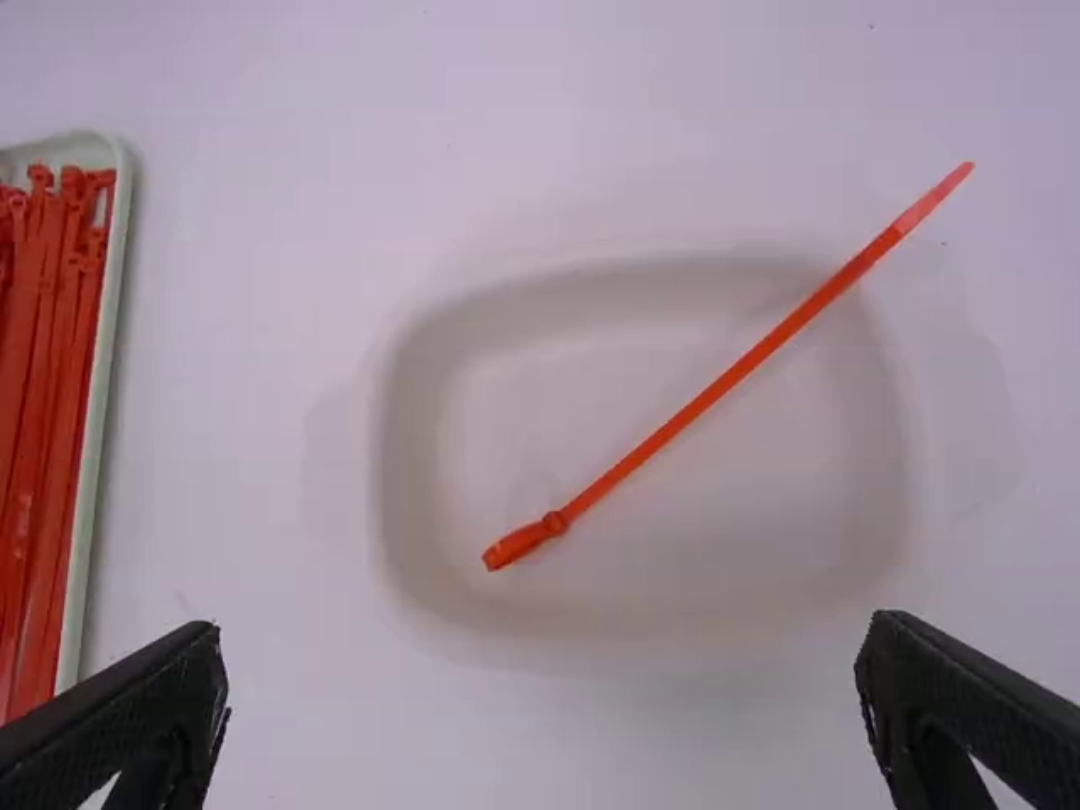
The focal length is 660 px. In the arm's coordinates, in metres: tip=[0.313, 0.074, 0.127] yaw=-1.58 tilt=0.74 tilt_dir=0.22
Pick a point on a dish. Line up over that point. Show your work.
Dish: pixel (397, 439)
Going straight down, the gripper lands at: (639, 612)
Gap right in the image ~ -0.088 m
Gap up in the image ~ 0.066 m
Image right, in the arm's axes = (cos(yaw), sin(yaw)) = (cos(-1.58), sin(-1.58)) = (-0.009, -1.000)
Image up, in the arm's axes = (-sin(yaw), cos(yaw)) = (1.000, -0.009)
Move = gap right * image right + gap up * image up = -0.088 * (-0.009, -1.000) + 0.066 * (1.000, -0.009) = (0.067, 0.087) m
Goal = tip + move = (0.313, 0.074) + (0.067, 0.087) = (0.380, 0.161) m
Length of the move = sqrt(0.067**2 + 0.087**2) = 0.110 m
Lined up to begin with (within 0.02 m)? 0.110 >= 0.02, so no
